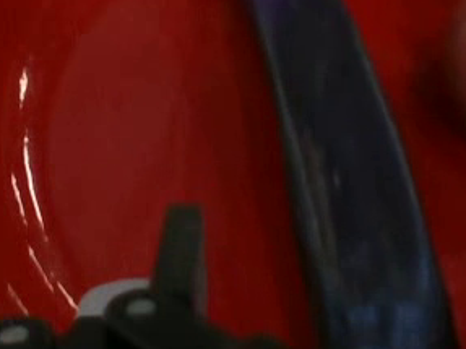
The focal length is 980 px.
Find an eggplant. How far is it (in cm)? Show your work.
Position in the image: (369, 258)
Endpoints: (284, 146), (392, 120)
Size in the image = √((392 − 284)² + (146 − 120)²) = 111 px
Real size ≈ 3.3 cm
Depth = focal length × real size ÷ size in the image = 980 × 3.3 ÷ 111 = 29.1 cm
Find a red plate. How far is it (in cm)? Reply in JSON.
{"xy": [94, 85], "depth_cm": 34.8}
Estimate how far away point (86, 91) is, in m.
0.347
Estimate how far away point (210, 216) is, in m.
0.324
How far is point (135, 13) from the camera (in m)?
0.360
